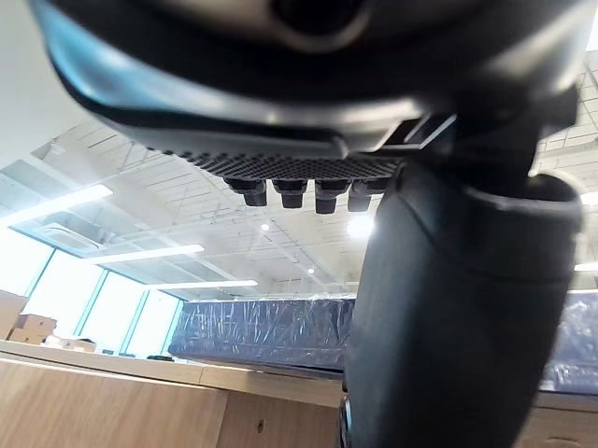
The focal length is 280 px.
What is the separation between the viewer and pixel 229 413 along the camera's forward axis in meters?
0.262

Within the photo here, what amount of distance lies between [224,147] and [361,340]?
2.22 inches

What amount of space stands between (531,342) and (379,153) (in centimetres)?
4.5

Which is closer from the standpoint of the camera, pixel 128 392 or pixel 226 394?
pixel 128 392

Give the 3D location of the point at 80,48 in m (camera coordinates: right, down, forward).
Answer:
(-0.032, -0.026, 0.038)

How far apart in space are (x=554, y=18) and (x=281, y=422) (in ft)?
1.243

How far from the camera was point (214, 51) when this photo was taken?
4.0 cm

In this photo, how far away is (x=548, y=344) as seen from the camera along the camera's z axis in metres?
0.049

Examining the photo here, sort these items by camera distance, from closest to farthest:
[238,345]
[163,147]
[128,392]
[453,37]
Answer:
1. [453,37]
2. [163,147]
3. [238,345]
4. [128,392]

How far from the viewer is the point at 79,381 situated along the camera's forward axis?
185mm

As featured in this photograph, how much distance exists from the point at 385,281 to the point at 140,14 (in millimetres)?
60

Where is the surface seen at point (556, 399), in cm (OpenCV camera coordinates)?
(10.8, 7.2, 12.2)

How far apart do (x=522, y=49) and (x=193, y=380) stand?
12.86 inches

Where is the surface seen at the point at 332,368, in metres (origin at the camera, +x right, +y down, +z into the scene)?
(0.011, 0.068, 0.146)

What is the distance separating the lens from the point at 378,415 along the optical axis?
62mm

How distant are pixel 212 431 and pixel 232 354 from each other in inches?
4.73

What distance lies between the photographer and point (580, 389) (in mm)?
111

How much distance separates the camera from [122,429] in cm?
19.7

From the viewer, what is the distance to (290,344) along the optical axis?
0.546ft

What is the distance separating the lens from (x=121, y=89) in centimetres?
4.4

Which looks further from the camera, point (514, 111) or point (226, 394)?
point (226, 394)

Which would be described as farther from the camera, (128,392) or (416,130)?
(128,392)

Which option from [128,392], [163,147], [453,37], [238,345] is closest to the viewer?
[453,37]
